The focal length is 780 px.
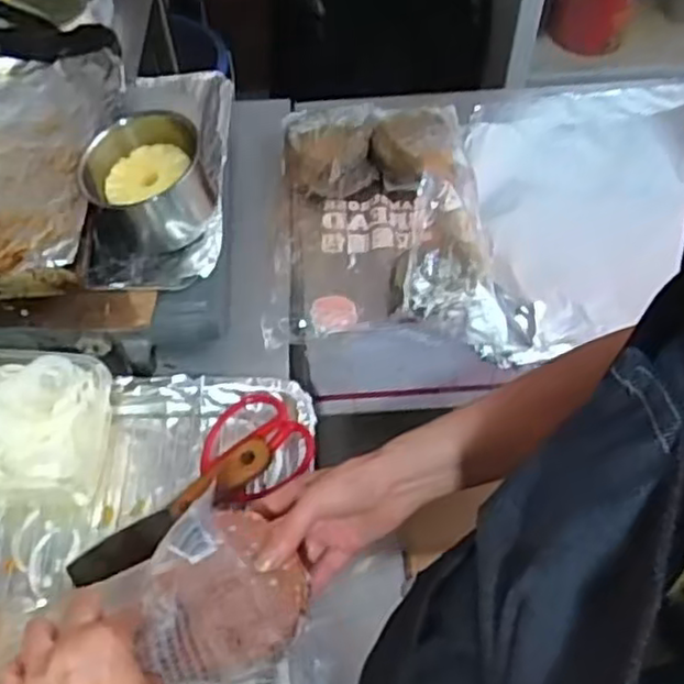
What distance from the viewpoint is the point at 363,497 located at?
1.843 feet

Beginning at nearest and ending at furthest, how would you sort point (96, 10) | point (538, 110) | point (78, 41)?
point (78, 41)
point (538, 110)
point (96, 10)

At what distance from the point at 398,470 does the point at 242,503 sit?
18.5cm

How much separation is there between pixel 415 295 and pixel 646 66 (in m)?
0.956

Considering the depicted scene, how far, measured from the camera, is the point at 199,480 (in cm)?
69.2

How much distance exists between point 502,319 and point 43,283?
1.356ft

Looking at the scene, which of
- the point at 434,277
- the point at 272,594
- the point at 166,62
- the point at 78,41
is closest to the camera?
the point at 272,594

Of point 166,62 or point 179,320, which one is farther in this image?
point 166,62

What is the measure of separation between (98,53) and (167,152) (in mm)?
152

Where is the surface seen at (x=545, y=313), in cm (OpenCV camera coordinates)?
(19.6, -2.7, 74.7)

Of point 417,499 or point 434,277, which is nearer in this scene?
point 417,499

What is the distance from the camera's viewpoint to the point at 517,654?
1.014 feet

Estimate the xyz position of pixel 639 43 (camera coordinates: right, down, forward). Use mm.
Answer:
(543, -546, 1406)

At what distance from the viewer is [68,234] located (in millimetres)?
688

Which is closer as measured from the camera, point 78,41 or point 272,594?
point 272,594

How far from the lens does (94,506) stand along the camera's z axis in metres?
0.703

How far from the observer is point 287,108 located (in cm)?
94.8

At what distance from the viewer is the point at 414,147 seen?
820 mm

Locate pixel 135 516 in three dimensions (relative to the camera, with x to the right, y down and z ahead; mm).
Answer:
(-186, 157, 702)

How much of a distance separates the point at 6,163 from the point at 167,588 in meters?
0.451

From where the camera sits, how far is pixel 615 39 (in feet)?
4.582

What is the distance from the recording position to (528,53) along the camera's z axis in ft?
4.312

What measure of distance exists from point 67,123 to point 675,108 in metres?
0.654
